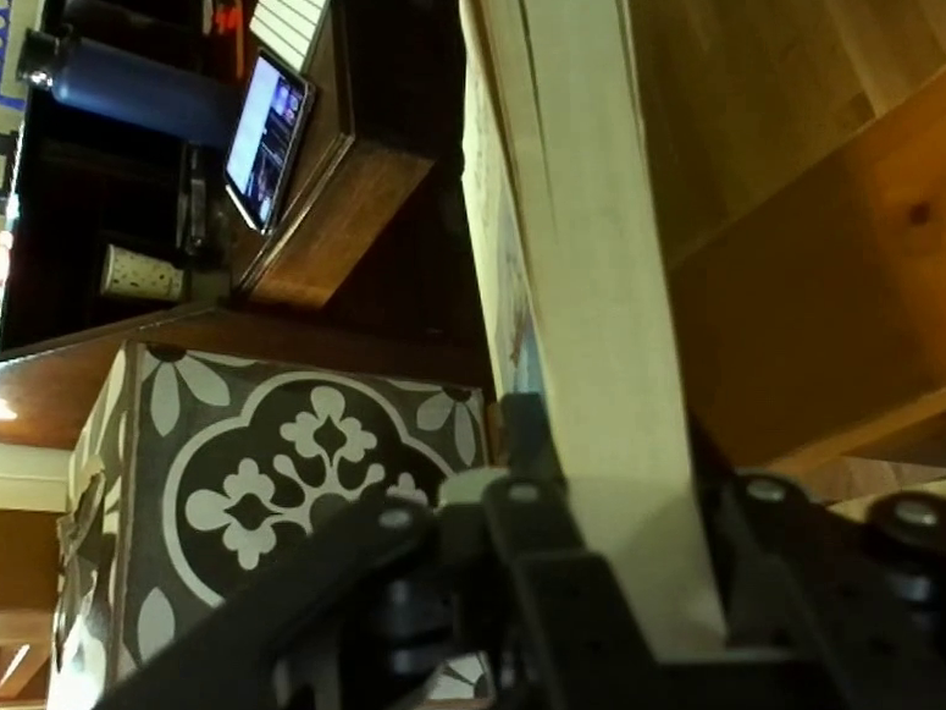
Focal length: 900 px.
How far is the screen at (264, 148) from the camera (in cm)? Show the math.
True size ≈ 19.4 cm
Endpoints: (244, 218), (288, 67)
Size in pixels = √((288 − 244)² + (218 − 67)²) = 157 px
Depth = focal length × true size ÷ size in pixels = 900 × 19.4 ÷ 157 = 111.2 cm
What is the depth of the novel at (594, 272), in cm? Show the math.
True size ≈ 2.1 cm
Endpoints: (528, 286), (662, 258)
Size in pixels = √((662 − 528)² + (286 − 258)²) = 137 px
Depth = focal length × true size ÷ size in pixels = 900 × 2.1 ÷ 137 = 13.8 cm
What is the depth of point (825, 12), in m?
1.284
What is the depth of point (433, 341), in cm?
127.8
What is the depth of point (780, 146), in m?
1.319
